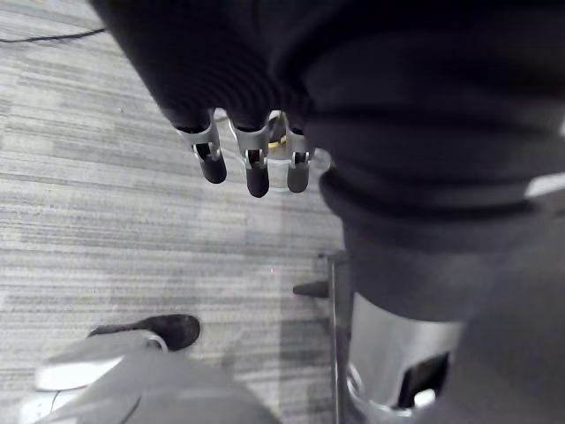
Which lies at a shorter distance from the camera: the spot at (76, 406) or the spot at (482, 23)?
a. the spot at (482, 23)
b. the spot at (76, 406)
a
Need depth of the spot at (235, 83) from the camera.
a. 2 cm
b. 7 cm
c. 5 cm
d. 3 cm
b
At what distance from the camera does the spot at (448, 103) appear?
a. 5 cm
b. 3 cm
a
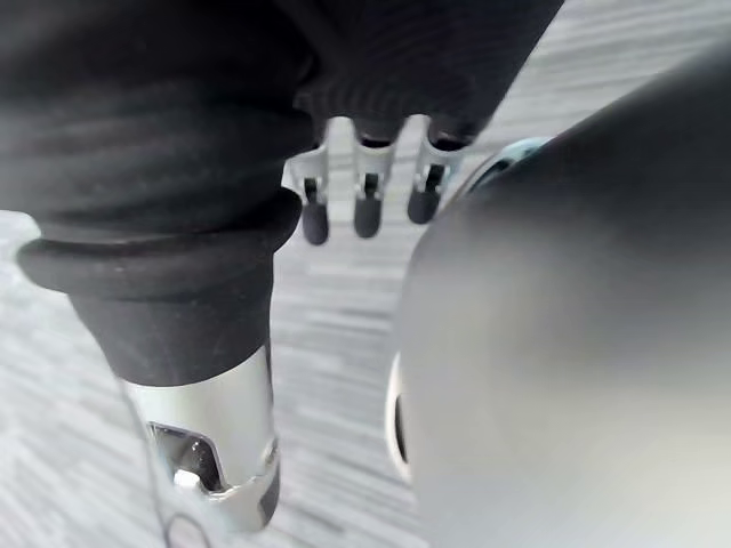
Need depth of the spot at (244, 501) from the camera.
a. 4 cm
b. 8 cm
b
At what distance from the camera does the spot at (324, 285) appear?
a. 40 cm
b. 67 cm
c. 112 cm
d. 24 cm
b
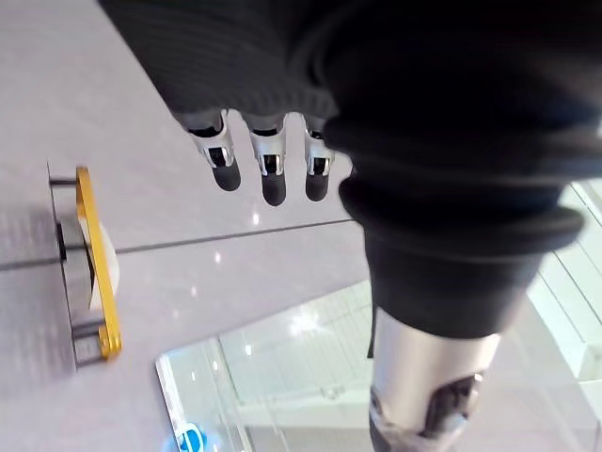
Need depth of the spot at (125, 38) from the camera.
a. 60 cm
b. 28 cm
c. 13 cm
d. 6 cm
d
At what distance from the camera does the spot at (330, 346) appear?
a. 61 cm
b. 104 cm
a
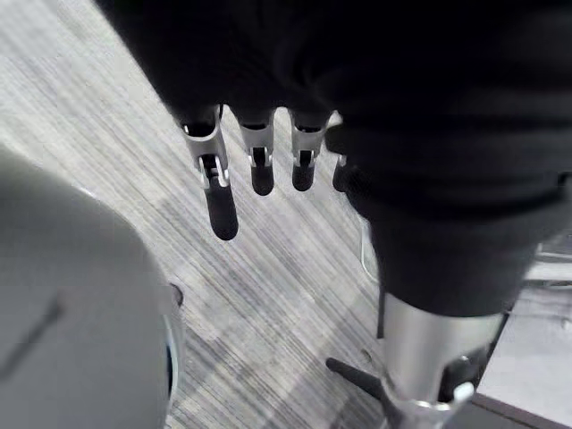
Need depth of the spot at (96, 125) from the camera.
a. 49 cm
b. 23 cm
a
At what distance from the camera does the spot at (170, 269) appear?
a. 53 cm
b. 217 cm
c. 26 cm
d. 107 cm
a
